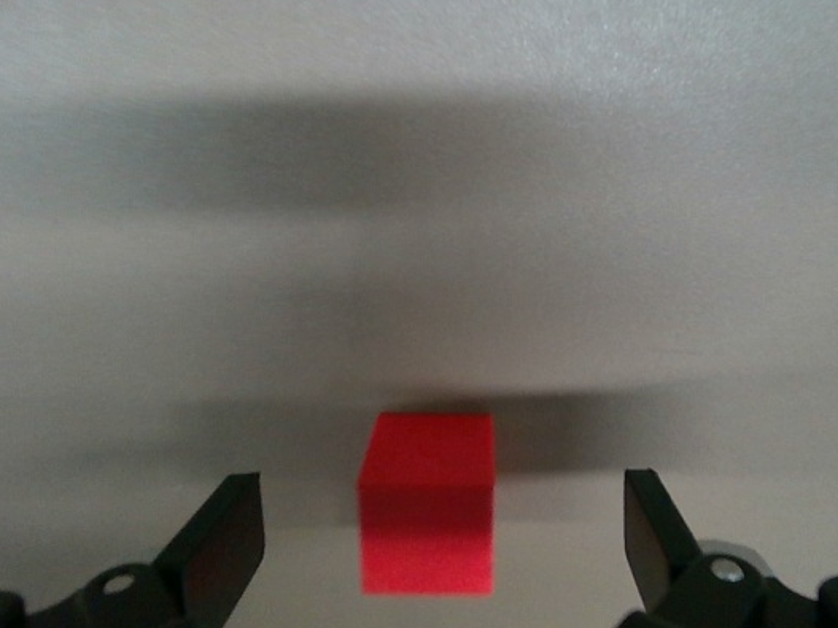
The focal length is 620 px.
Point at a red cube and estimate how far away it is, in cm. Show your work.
Position in the image: (425, 487)
Opposite edges: (426, 414), (426, 593)
Span in the image = 593 - 414 = 179 px
True span ≈ 4.7 cm
Distance = focal length · true span / span in the image = 620 · 4.7 / 179 = 16.3 cm
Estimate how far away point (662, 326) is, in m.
0.176
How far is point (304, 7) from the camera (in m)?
0.152
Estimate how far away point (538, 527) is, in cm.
19.5
